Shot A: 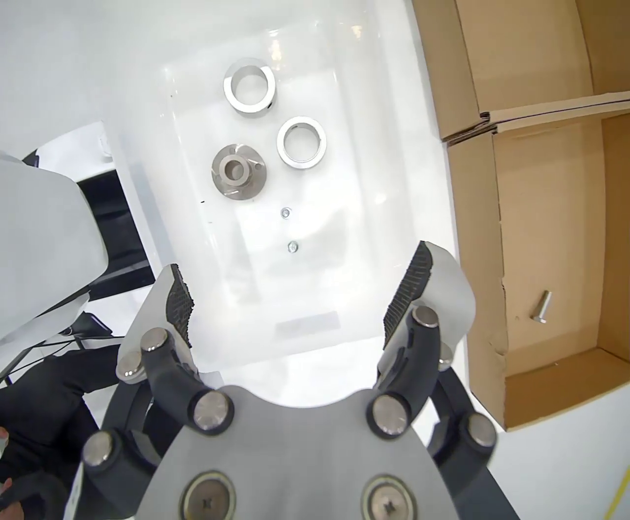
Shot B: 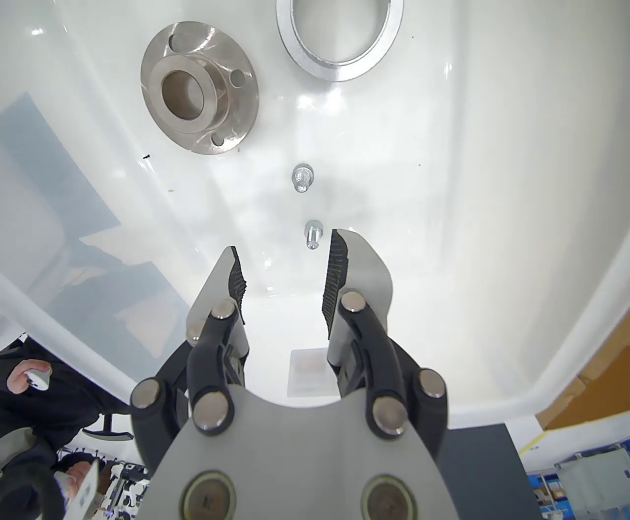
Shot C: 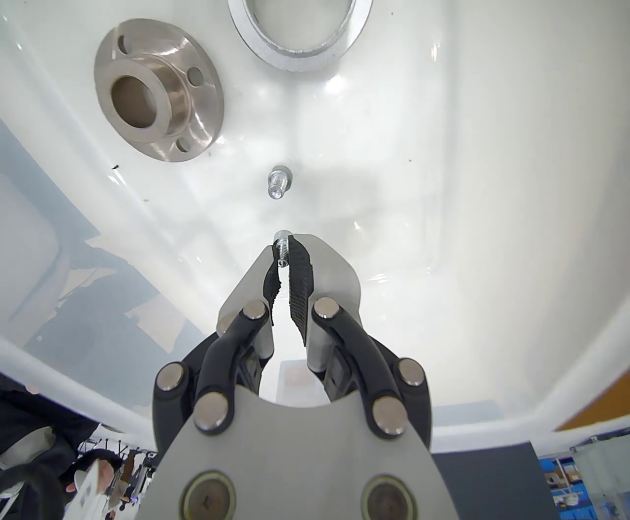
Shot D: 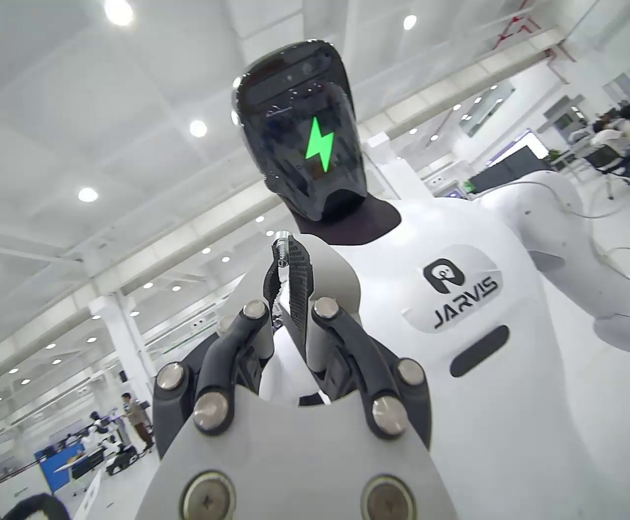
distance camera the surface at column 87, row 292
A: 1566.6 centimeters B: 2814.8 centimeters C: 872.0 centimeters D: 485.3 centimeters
D

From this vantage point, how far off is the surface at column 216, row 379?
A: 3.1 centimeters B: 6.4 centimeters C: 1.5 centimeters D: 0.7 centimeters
B

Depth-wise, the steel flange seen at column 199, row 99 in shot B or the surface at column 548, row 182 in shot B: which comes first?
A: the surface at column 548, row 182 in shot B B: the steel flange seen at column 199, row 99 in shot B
B

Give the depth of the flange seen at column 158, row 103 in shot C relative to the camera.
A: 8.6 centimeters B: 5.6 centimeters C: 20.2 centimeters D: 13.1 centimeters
A

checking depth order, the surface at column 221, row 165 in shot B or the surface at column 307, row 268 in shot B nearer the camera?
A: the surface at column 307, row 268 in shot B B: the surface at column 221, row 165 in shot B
B

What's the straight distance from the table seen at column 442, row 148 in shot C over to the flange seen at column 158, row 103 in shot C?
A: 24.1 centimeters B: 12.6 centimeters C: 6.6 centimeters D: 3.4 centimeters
B

